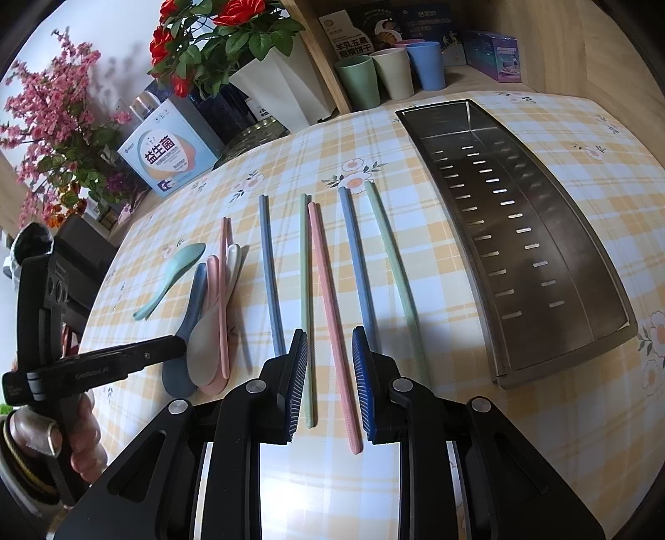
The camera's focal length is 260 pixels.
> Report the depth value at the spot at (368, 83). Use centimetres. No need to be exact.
36
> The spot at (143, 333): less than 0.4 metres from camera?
Yes.
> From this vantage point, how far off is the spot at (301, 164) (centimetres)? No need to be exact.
33
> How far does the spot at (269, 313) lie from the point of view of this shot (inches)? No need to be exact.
8
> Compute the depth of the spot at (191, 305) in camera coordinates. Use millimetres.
235
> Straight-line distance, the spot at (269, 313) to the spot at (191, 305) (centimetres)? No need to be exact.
9
